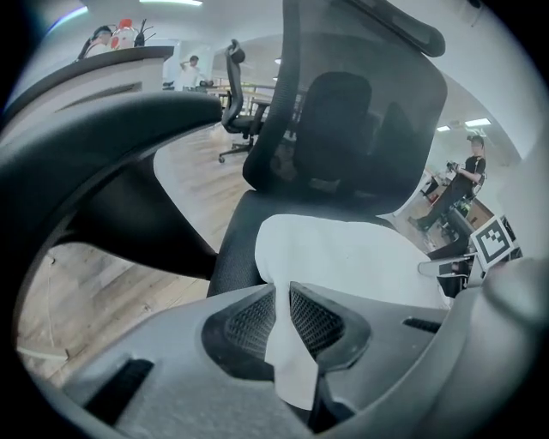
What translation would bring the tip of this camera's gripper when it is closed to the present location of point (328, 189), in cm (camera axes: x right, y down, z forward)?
(11.2, -12.6, 18.6)

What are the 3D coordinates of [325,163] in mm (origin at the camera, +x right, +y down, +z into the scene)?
(96, -117, 247)

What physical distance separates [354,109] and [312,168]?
0.15 m

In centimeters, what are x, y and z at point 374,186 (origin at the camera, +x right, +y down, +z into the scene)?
(24.4, -8.6, 28.4)

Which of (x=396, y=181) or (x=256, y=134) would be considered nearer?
(x=396, y=181)

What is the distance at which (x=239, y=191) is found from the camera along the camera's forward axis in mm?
955

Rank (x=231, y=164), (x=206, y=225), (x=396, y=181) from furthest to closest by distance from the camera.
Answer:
(x=231, y=164), (x=206, y=225), (x=396, y=181)

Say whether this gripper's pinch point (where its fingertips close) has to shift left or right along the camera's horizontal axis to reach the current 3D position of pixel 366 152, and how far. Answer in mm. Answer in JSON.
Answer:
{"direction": "right", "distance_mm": 181}

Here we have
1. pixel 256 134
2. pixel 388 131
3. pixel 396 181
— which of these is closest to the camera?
pixel 388 131

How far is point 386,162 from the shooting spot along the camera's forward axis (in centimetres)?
24.2

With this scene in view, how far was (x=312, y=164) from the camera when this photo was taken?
0.817 ft

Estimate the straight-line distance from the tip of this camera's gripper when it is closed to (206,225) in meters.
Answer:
0.73

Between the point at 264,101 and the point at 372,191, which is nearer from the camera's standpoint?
the point at 372,191

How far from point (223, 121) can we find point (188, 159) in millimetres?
576

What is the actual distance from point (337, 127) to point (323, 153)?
58 millimetres

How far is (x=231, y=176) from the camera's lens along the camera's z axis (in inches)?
42.05

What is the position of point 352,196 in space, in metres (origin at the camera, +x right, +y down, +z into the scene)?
(0.193, -0.061, 0.310)

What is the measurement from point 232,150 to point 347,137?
4.059 feet

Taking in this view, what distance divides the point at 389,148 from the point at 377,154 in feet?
0.13

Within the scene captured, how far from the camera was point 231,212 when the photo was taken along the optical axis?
31.73 inches

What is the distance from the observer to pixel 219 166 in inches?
44.82

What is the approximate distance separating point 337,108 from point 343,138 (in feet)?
0.19

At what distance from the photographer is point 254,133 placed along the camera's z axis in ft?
3.21

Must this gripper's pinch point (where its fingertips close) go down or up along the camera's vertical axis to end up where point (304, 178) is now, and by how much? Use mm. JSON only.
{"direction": "up", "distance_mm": 144}

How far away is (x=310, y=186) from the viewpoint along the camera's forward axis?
291mm

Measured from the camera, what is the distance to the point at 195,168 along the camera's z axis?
1.05 m

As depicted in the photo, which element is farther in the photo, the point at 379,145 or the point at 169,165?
the point at 169,165
